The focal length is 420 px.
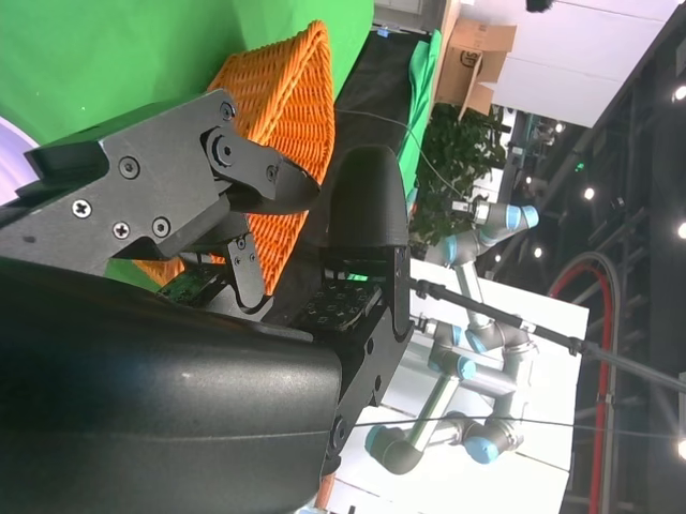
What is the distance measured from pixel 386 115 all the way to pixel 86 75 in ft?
3.169

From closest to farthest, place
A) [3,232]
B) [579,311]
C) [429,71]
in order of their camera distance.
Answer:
[3,232]
[429,71]
[579,311]

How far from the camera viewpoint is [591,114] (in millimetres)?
2523

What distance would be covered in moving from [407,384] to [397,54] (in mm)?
1345

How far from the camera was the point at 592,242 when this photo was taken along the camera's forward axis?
480.2cm

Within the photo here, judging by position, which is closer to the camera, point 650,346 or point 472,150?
point 650,346

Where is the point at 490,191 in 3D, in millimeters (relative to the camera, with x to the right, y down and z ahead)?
(1524, -698, 4474)

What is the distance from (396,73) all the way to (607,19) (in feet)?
5.133

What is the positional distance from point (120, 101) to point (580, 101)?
2797mm

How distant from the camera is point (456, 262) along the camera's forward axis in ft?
5.638

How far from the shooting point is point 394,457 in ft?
4.558

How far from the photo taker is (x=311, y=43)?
0.354 metres

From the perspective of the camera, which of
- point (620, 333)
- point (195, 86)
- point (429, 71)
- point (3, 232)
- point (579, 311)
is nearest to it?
point (3, 232)

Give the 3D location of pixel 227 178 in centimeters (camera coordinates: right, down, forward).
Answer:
(-3.9, -2.5, 13.4)

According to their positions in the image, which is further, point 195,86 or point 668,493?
point 668,493

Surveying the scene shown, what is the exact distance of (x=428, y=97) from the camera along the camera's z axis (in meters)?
1.246

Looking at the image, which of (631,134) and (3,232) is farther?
(631,134)

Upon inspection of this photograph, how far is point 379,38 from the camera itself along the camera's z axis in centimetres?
123.2

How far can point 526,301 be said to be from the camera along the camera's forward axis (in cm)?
203.2

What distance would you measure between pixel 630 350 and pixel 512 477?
288.3 centimetres

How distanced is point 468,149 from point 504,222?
3.307m

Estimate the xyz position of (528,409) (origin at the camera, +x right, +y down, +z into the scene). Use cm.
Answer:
(80.0, 68.4, 183.5)

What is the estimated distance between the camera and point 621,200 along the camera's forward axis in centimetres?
438.0
